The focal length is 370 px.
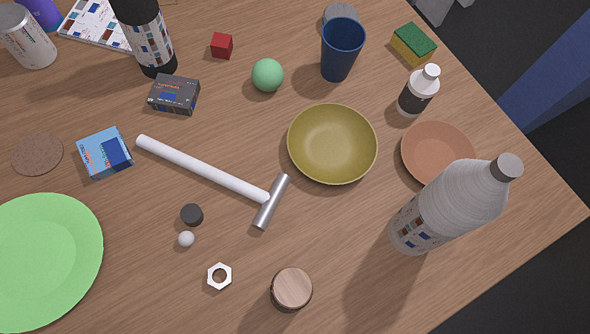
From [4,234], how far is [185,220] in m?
0.301

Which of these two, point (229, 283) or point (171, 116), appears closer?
point (229, 283)

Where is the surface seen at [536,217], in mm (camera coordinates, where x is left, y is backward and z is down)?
(-472, -723, 98)

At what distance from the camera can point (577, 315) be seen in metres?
1.355

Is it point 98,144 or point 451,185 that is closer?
point 451,185

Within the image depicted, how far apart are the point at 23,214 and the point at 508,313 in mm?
1490

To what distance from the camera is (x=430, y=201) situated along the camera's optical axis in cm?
51.1

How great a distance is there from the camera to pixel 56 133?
722 millimetres

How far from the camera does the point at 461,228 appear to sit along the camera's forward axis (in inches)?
19.48

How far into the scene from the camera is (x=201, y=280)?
2.079 ft

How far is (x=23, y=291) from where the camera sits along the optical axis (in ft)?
1.985

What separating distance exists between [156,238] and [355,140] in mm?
417

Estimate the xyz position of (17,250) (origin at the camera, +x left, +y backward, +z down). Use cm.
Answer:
(46.2, -62.9, 13.9)

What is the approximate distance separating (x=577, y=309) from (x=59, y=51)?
1.813 m

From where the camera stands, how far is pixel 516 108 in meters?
1.321

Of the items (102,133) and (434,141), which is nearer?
(102,133)

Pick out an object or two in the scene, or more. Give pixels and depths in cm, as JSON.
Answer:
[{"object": "cup", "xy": [342, 39], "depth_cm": 78.5}, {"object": "box", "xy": [105, 154], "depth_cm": 68.3}, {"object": "coaster", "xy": [37, 154], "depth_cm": 69.9}, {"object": "bottle", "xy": [454, 203], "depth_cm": 46.3}]

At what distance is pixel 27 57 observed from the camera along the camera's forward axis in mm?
738
